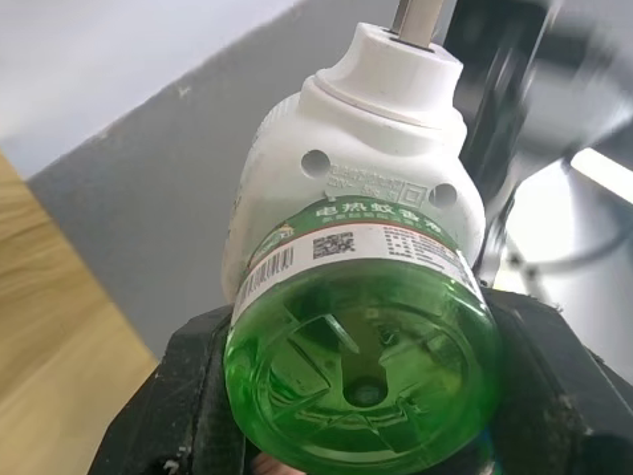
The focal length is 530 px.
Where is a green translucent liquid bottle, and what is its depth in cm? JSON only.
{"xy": [362, 346], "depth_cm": 7.7}
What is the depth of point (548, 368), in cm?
6.8
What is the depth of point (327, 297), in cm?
7.3
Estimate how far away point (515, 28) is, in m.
0.207
